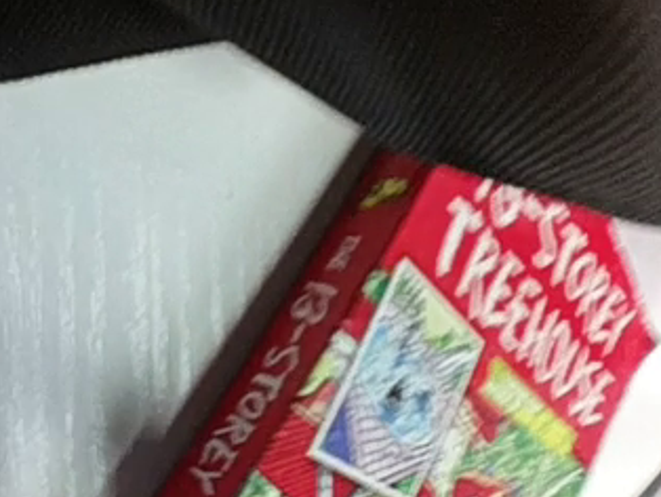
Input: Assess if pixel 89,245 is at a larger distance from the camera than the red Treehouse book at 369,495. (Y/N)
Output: N
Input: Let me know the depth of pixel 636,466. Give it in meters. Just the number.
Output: 0.360
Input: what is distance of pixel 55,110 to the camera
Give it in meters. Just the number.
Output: 0.096
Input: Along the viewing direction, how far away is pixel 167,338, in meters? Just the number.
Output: 0.116
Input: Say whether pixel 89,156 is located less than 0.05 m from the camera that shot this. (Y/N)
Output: N
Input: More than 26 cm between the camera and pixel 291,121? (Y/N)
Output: N
